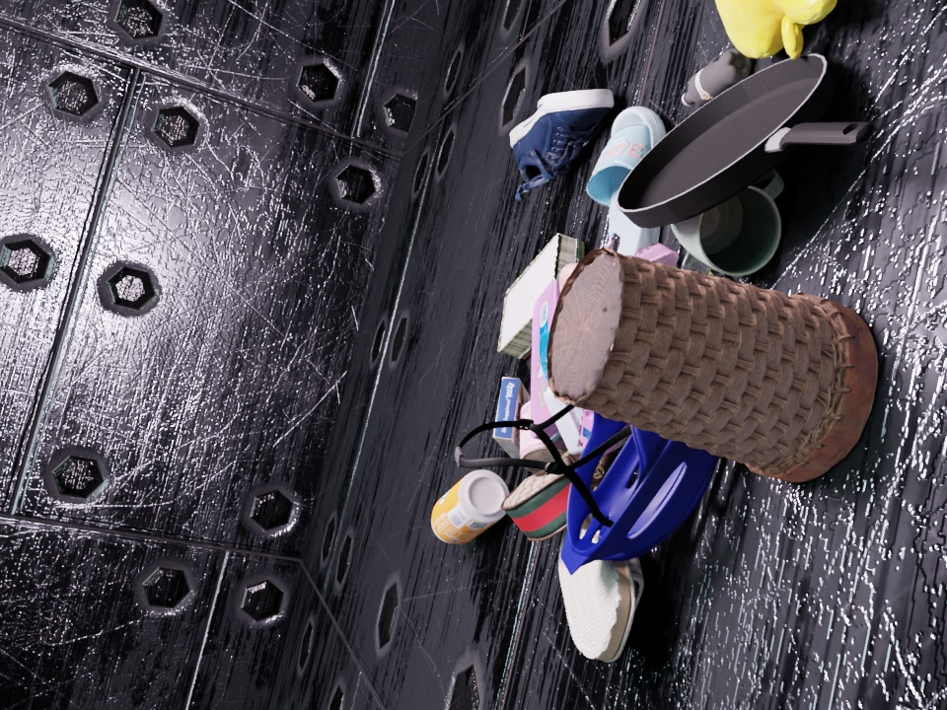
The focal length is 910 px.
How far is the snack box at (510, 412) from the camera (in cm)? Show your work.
Opposite edges: (517, 377), (506, 454)
Real span across the view ≈ 10.4 cm
Apparent span = √((517 - 506)² + (454 - 377)²) = 78 px
Distance = focal length · real span / apparent span = 910 · 10.4 / 78 = 121.3 cm
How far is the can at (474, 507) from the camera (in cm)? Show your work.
Opposite edges: (433, 534), (504, 481)
Real span across the view ≈ 13.0 cm
Apparent span = √((504 - 433)² + (534 - 481)²) = 89 px
Distance = focal length · real span / apparent span = 910 · 13.0 / 89 = 132.9 cm
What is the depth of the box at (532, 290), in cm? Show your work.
Opposite edges: (566, 235), (499, 353)
Real span across the view ≈ 19.7 cm
Apparent span = √((566 - 499)² + (353 - 235)²) = 136 px
Distance = focal length · real span / apparent span = 910 · 19.7 / 136 = 131.8 cm
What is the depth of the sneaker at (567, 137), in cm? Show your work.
Opposite edges: (612, 92), (514, 198)
Real span across the view ≈ 21.8 cm
Apparent span = √((612 - 514)² + (198 - 92)²) = 144 px
Distance = focal length · real span / apparent span = 910 · 21.8 / 144 = 137.8 cm
